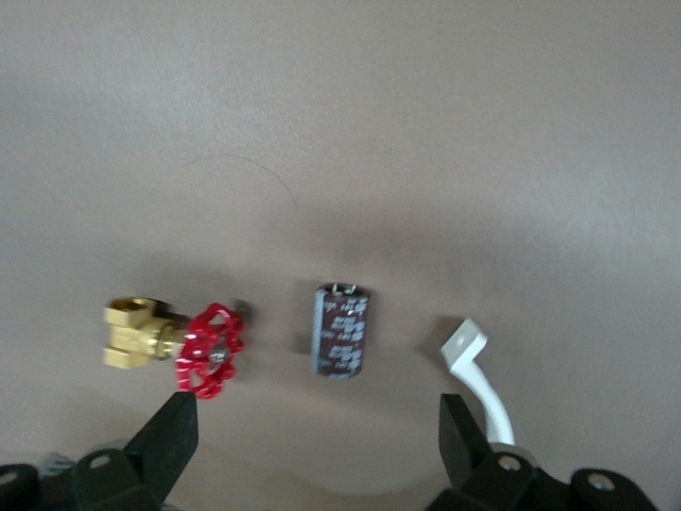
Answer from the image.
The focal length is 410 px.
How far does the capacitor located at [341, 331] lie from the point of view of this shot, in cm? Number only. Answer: 22
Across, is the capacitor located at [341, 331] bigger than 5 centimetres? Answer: nope
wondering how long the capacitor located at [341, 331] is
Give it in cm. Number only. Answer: 5
